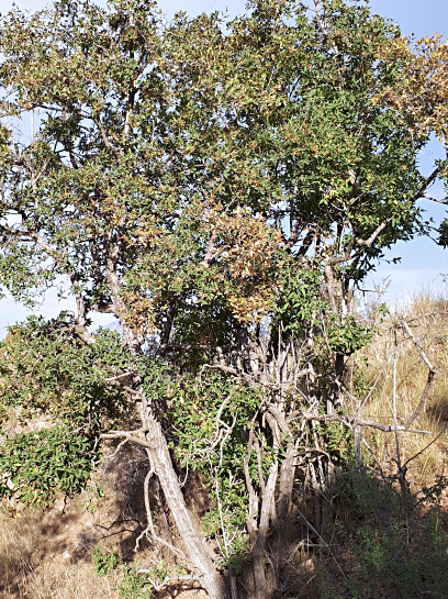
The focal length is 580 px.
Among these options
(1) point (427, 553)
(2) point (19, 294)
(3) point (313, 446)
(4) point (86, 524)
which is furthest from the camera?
(4) point (86, 524)

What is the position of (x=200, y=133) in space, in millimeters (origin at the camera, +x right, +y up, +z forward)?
(-229, 1578, 5489)

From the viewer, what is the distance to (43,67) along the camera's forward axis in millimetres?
5285

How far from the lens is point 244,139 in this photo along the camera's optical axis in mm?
5758

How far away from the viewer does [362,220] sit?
5791 millimetres

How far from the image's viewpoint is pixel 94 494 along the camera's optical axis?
568cm

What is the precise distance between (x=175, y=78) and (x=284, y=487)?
4294mm

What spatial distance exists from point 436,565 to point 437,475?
7.44 ft

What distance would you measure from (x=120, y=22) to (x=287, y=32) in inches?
71.9

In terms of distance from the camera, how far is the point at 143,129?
5776mm

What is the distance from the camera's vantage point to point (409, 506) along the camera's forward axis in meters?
4.33

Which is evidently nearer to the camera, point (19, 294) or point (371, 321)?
point (19, 294)

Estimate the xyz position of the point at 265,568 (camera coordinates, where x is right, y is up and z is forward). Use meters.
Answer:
(0.42, -2.76, 5.95)

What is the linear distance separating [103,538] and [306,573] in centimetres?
350

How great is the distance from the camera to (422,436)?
6.56 m

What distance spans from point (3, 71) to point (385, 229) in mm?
4119

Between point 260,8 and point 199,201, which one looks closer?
point 199,201

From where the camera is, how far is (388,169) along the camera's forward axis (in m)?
5.75

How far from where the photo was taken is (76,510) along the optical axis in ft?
29.4

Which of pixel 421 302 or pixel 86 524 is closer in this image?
pixel 86 524

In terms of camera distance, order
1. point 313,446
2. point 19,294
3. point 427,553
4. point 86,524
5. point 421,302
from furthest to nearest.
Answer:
point 421,302 > point 86,524 > point 313,446 > point 19,294 > point 427,553

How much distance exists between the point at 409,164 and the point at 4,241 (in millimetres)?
4020

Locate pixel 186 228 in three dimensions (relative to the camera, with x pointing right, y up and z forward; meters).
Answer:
(-0.33, 0.62, 5.04)
